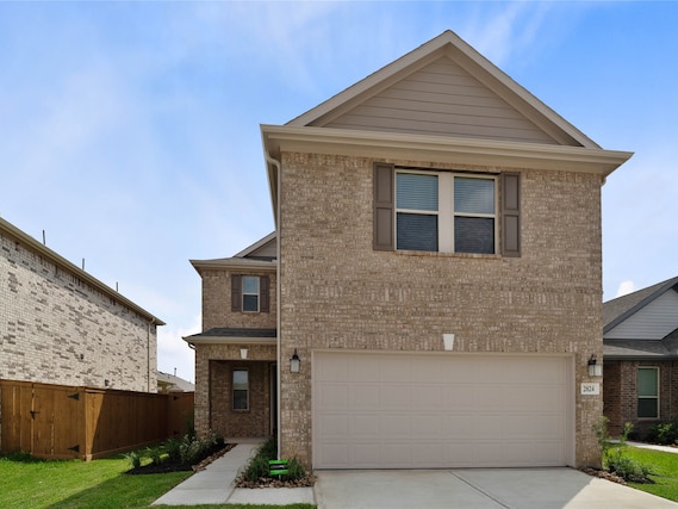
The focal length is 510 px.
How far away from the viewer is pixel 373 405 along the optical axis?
9166 mm

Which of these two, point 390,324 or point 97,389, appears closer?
point 390,324

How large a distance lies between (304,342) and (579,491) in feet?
15.9

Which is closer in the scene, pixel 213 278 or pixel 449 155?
pixel 449 155

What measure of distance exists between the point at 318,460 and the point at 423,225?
458cm

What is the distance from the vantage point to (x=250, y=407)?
622 inches

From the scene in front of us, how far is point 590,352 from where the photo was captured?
9.59 metres

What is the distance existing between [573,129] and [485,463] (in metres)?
6.53

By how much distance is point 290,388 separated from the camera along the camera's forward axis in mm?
8771

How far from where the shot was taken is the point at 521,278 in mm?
9488

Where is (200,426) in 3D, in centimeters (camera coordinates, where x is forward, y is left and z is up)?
(1348, 364, -452)

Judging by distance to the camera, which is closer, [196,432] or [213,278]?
[196,432]

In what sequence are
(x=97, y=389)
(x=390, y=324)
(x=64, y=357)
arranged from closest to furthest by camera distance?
(x=390, y=324) → (x=97, y=389) → (x=64, y=357)

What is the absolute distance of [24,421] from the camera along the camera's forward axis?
1155cm

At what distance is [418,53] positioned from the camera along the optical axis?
9.76 m

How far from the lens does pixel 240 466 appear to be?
32.8ft

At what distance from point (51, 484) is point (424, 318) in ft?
23.1

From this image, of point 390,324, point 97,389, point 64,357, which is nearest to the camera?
point 390,324

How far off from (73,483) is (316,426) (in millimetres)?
4270

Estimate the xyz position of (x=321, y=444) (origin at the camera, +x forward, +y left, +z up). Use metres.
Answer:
(8.96, 0.31, -3.32)

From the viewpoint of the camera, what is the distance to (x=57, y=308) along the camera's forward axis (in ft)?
49.7

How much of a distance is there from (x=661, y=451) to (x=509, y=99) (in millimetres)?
10140

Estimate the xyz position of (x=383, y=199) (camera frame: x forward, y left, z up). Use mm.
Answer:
(9253, -798, 991)
